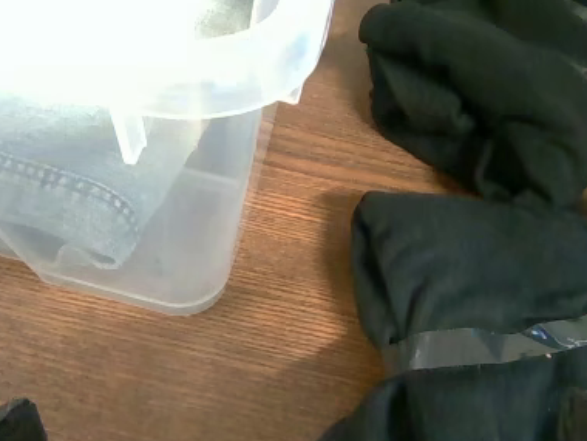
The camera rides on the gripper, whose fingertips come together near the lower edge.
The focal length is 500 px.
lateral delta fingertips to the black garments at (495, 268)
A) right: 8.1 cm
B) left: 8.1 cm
A)
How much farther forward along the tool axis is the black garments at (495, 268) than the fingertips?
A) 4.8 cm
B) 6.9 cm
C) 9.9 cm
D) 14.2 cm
C)
